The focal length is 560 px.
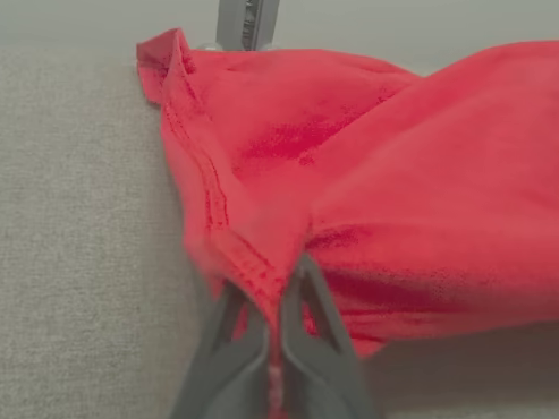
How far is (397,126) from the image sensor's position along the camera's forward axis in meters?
0.235

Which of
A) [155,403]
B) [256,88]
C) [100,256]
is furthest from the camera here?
[256,88]

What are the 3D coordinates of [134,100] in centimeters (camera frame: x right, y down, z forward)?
(-7.9, -6.0, 30.7)

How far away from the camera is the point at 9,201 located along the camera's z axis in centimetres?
22.6

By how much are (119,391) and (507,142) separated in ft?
0.596

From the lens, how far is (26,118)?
27.7cm

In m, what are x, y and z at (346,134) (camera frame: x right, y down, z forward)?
(0.028, -0.031, 0.230)

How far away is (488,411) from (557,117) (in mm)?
142

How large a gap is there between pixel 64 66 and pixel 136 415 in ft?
0.782

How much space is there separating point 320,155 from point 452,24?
56.8 cm

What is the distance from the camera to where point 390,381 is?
19.0 cm

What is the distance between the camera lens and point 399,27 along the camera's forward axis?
27.76 inches

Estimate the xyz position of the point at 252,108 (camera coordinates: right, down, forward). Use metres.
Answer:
(-0.012, -0.043, 0.242)

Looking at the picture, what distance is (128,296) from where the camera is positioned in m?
0.199

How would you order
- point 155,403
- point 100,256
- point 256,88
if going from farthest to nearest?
point 256,88 > point 100,256 > point 155,403

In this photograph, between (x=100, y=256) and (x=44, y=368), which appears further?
(x=100, y=256)

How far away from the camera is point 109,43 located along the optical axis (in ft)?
2.131

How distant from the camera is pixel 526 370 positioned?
203 mm

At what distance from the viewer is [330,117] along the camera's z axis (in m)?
0.248

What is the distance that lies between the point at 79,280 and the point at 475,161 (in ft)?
0.520

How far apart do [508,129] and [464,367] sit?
0.351 ft

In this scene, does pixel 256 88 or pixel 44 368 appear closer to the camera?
pixel 44 368
